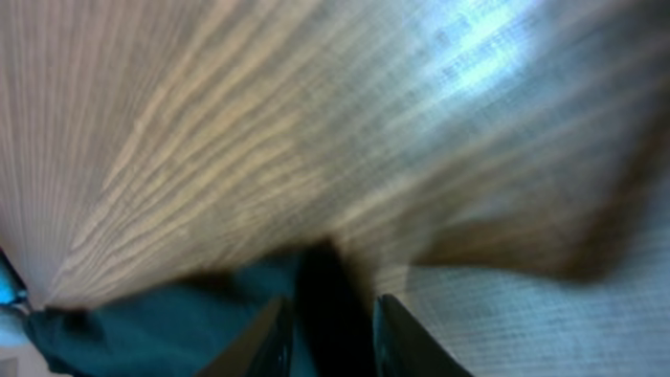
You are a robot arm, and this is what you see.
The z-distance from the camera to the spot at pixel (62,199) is twenty-six centimetres.
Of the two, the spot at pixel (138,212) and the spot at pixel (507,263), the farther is the spot at pixel (138,212).
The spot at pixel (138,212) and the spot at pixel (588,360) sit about twenty-one centimetres from each other.
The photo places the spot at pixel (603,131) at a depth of seven centimetres.
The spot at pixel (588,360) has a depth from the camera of nine centimetres.
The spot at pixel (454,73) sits eight centimetres from the camera.
